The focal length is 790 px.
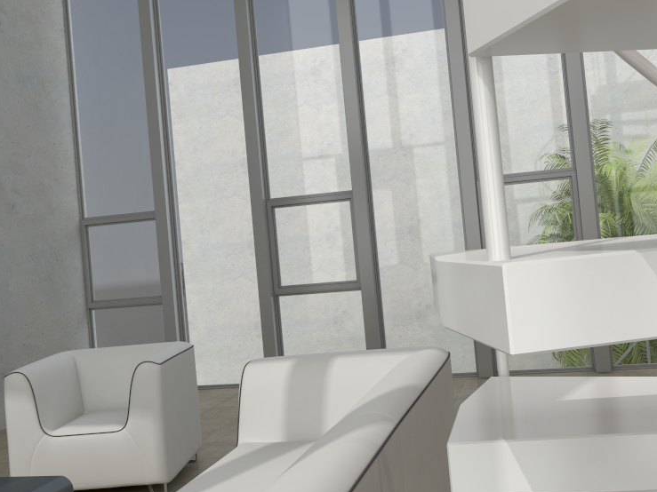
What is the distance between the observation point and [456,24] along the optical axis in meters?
6.33

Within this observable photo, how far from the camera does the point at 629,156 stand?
611 cm

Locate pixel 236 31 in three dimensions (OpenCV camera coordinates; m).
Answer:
(-0.80, -1.87, 6.85)

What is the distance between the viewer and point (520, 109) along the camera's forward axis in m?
6.32

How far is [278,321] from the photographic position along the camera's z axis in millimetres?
6939

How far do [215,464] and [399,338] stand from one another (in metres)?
3.61

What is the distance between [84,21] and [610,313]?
760cm

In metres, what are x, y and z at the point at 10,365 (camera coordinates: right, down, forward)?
(-2.49, 0.93, 6.36)

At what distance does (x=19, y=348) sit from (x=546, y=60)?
15.8 ft

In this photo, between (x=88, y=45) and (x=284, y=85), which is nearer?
(x=284, y=85)

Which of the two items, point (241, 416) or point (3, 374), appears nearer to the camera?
point (241, 416)

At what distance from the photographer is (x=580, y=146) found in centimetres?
610

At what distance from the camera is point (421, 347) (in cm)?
348

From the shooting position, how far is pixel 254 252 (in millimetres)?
6990

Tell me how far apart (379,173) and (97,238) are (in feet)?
8.94

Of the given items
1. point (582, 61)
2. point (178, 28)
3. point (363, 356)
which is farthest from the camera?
point (178, 28)

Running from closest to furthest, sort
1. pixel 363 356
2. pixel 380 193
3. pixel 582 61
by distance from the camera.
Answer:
pixel 363 356, pixel 582 61, pixel 380 193

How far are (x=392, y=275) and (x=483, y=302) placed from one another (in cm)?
613

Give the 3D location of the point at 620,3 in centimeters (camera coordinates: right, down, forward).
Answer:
(16, -13, 42)

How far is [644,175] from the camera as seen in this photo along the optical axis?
6080mm

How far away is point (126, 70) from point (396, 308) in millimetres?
3291

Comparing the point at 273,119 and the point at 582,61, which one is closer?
the point at 582,61

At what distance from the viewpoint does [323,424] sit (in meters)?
3.43
